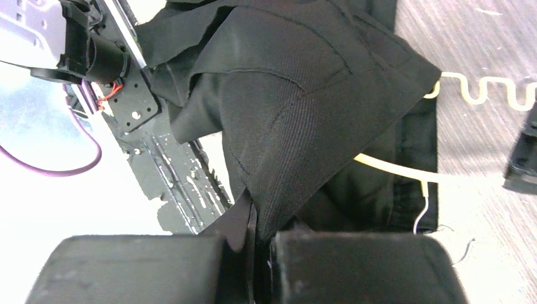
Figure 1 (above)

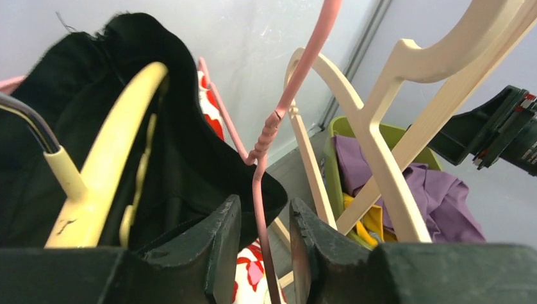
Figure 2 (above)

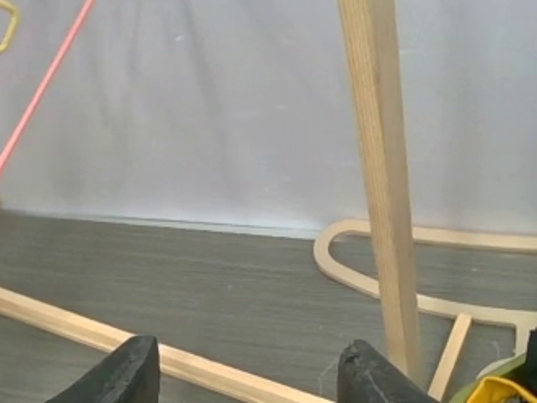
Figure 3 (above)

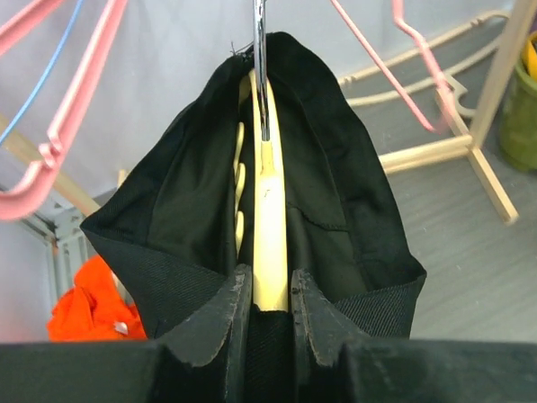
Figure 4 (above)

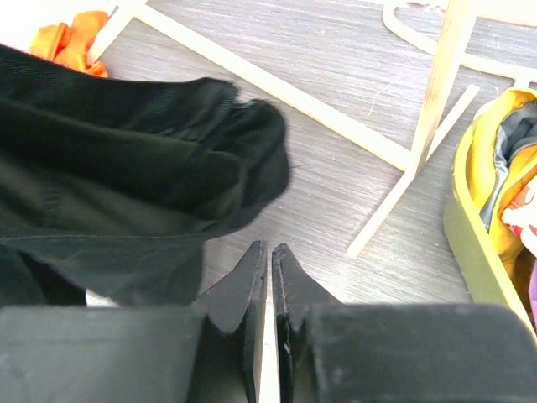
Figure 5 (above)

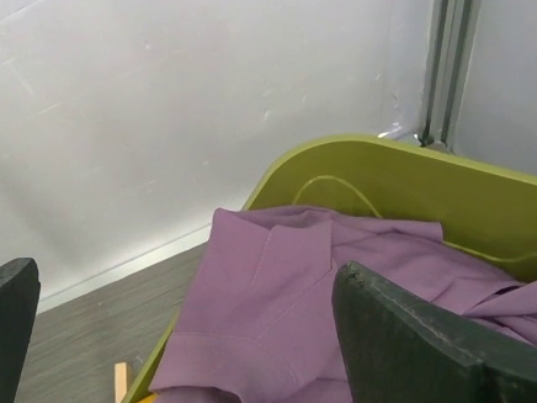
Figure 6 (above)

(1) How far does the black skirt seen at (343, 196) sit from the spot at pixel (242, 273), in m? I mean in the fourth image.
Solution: It's about 0.121 m.
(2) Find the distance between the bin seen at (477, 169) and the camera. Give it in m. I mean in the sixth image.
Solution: It's about 0.428 m away.
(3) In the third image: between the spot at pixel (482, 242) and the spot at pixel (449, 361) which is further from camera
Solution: The spot at pixel (482, 242) is deeper.
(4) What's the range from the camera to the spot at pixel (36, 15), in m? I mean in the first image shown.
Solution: About 0.231 m from the camera.
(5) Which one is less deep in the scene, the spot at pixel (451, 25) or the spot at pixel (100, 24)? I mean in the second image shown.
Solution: Should be the spot at pixel (100, 24).
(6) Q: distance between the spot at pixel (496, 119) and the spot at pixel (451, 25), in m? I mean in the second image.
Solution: Straight line: 0.457 m.
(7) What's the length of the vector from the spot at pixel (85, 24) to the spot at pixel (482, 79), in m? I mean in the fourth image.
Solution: Looks like 0.657 m.
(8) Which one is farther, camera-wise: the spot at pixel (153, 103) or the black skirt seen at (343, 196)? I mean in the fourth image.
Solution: The spot at pixel (153, 103) is farther.
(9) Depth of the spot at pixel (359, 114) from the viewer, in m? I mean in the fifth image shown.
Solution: That's 0.520 m.
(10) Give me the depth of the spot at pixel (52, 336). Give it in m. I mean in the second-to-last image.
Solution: It's about 0.033 m away.
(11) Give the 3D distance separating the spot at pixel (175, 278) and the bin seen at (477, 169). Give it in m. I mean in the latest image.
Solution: About 0.334 m apart.
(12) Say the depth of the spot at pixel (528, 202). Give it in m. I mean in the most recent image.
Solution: 0.428 m or so.
